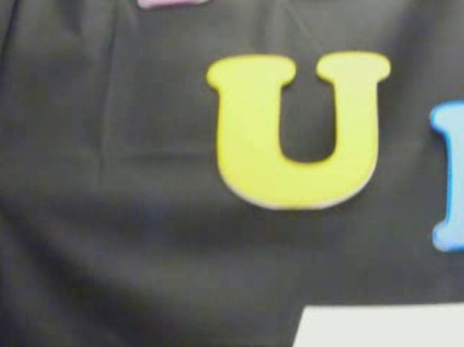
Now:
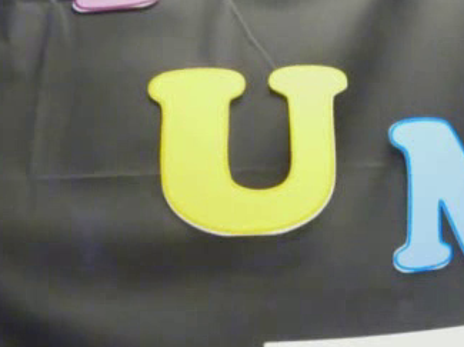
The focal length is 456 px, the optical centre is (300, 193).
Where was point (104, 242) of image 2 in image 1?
[164, 212]
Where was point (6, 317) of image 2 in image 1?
[70, 280]
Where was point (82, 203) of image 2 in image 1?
[145, 177]
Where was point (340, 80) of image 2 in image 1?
[384, 67]
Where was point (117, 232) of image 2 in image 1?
[177, 204]
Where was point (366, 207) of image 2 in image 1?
[407, 186]
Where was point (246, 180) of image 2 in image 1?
[294, 159]
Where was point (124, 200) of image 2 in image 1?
[184, 176]
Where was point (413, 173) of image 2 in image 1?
[453, 154]
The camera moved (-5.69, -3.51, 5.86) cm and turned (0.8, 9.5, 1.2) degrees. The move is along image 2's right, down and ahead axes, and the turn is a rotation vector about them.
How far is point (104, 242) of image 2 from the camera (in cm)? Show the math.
In image 1: (164, 212)
Lens distortion: too large to triangulate
Depth by eye ≈ 72.2 cm
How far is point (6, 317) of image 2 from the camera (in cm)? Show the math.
In image 1: (70, 280)
Lens distortion: too large to triangulate
Depth by eye ≈ 67.4 cm
